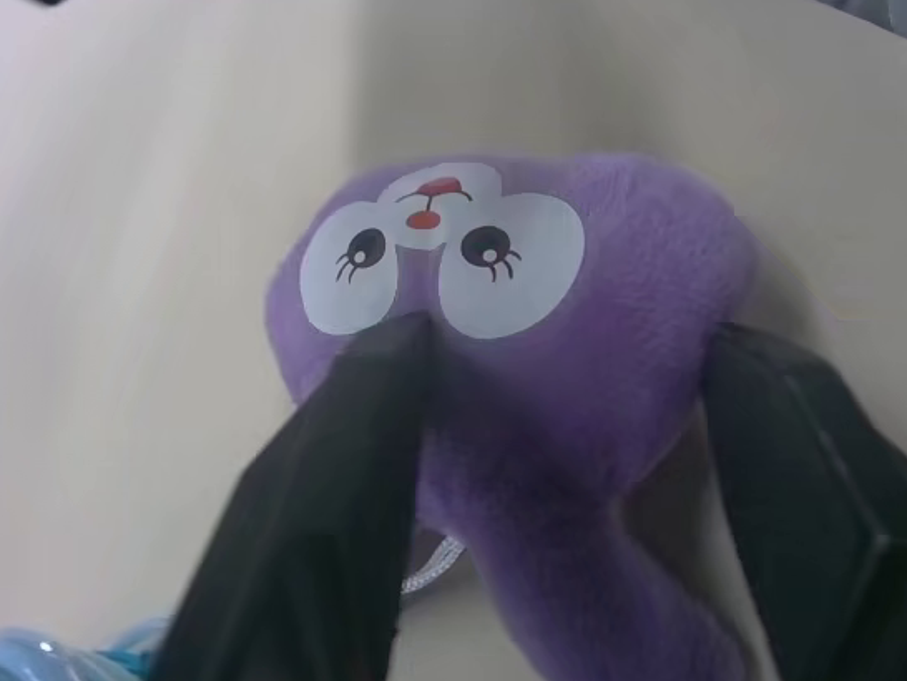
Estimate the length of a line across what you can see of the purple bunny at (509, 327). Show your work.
Physical span: about 8.1 cm
Opposite edges: (509, 158), (509, 630)
Span in pixels = 630 - 158 = 472 px
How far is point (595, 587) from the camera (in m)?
0.099
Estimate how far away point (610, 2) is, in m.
0.205
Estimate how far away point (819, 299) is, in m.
0.130
